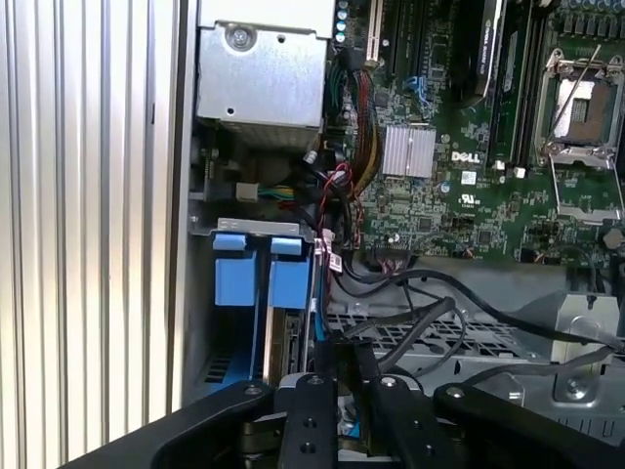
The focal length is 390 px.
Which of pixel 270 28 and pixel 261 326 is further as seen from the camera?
pixel 261 326

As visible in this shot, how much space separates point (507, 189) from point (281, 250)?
25.2 cm

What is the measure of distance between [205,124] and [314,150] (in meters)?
0.132

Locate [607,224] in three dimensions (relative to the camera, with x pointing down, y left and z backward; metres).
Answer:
(-0.015, -0.282, -0.364)

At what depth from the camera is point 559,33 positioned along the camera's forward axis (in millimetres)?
338

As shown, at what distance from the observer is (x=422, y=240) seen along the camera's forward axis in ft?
1.160

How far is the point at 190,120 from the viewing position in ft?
0.620

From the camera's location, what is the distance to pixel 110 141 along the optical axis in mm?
347

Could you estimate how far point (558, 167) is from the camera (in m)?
0.355

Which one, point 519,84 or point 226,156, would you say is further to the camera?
point 519,84

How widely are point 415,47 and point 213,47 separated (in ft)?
0.695

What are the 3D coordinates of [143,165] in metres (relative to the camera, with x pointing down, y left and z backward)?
(-0.068, 0.154, -0.352)

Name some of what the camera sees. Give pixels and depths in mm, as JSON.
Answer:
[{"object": "disk", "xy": [289, 337], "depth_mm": 225}]

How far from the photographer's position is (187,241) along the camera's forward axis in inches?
7.82

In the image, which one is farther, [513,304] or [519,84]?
[513,304]

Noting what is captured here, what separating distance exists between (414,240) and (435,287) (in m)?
0.056

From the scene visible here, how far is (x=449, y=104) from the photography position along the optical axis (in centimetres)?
34.1

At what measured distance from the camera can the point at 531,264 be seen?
1.200 ft
